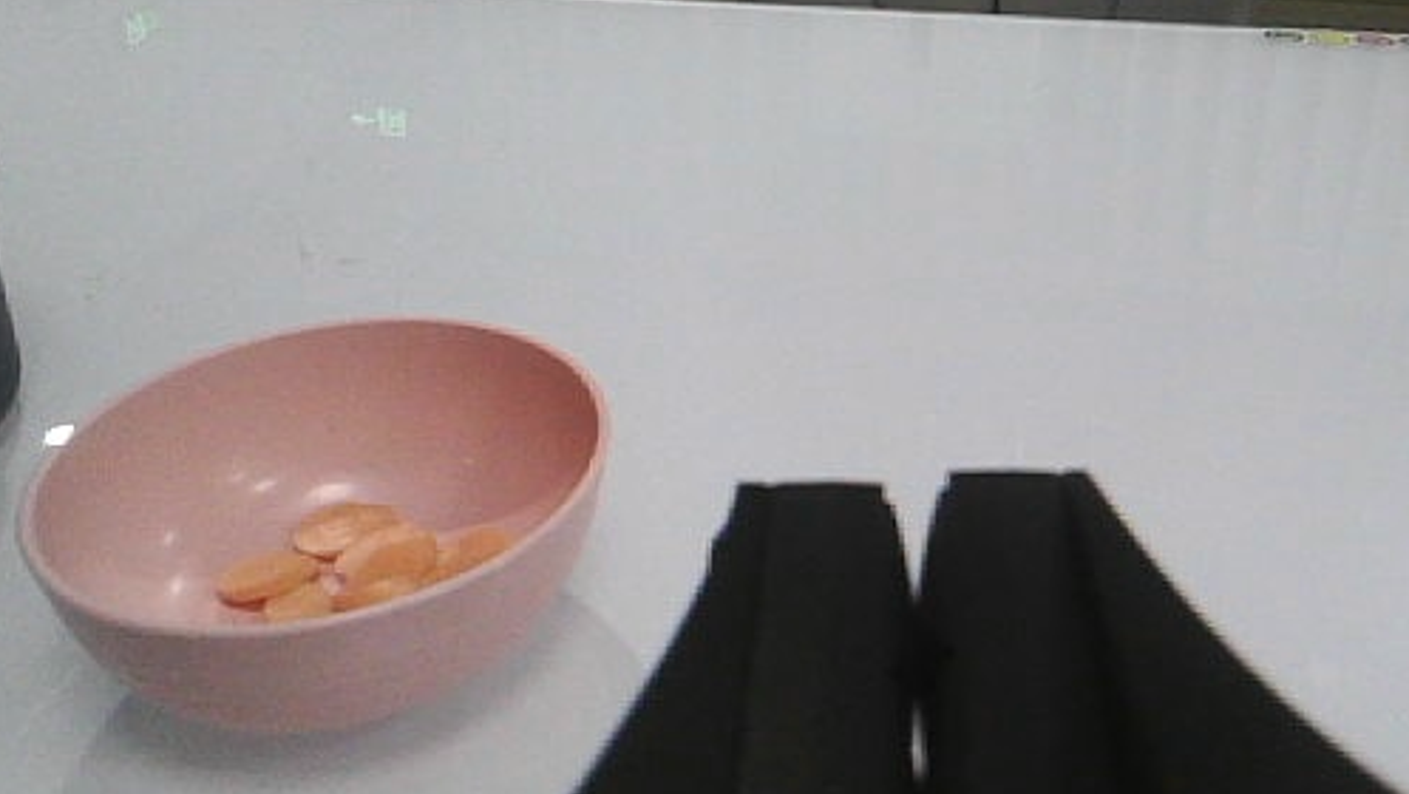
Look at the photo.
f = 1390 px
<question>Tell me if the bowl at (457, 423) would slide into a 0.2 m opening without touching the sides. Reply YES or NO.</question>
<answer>YES</answer>
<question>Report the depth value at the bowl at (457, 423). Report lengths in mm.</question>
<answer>about 407 mm</answer>
